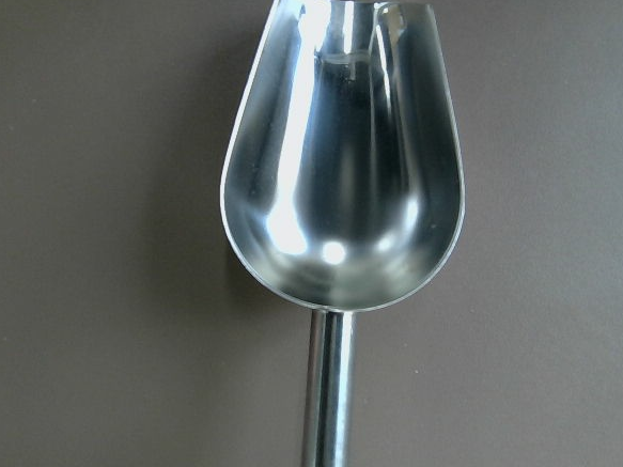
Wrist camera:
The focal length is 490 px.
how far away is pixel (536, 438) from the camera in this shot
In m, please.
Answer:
Approx. 0.24 metres
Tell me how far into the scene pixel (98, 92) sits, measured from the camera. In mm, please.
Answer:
Approx. 241 millimetres
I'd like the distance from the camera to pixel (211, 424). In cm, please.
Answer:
Approx. 24 centimetres
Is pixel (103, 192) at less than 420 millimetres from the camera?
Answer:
Yep
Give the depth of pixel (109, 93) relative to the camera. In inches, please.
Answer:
Approx. 9 inches
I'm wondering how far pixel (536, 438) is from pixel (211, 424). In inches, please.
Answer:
Approx. 6 inches
